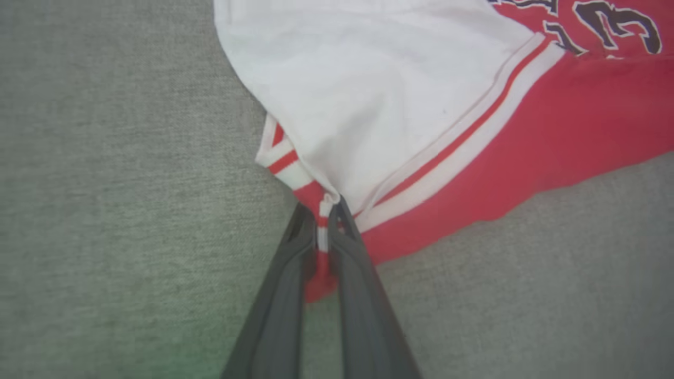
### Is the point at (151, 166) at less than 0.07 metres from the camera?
no

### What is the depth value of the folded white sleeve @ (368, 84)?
0.118 metres

